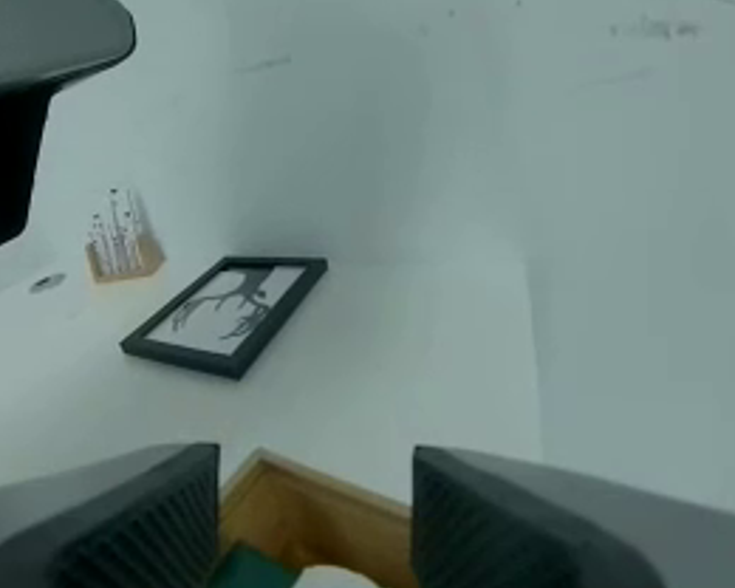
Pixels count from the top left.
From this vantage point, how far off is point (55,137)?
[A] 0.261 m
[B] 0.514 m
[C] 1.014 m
B
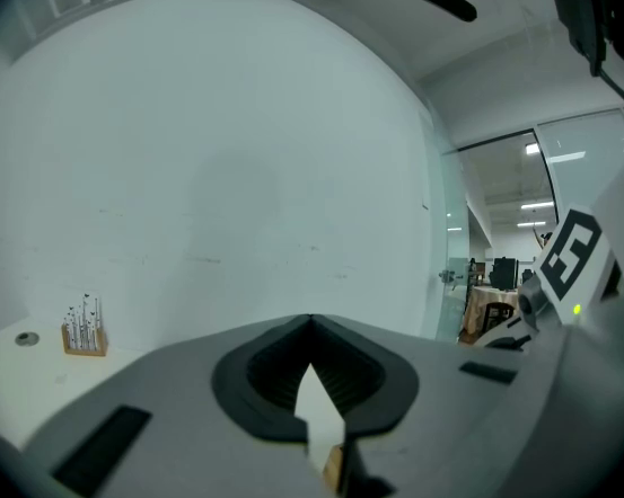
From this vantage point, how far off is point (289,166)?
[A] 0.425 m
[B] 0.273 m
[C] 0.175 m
A
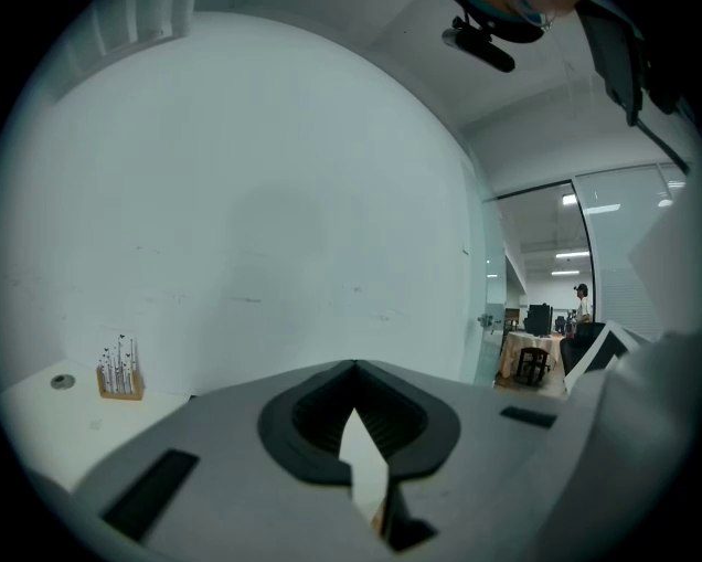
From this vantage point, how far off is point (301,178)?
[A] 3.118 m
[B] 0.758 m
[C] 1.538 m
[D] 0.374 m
D
